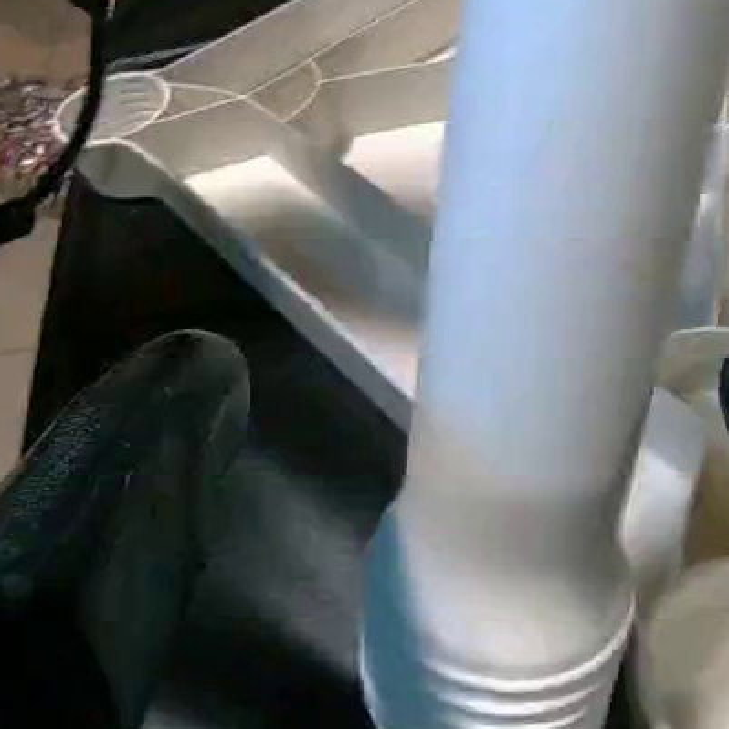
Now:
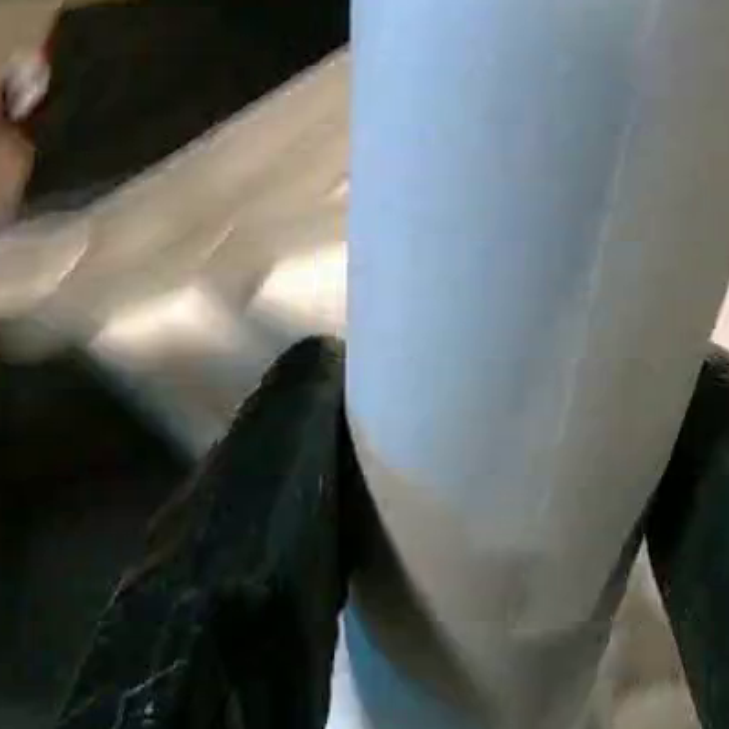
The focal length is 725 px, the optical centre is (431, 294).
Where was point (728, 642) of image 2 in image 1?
on the gripper
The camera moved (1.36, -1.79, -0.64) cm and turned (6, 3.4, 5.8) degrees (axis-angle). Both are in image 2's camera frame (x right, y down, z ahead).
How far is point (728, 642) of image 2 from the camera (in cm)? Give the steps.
In image 1: it moves with the camera, so can't triangulate
Estimated depth ≈ 7.4 cm
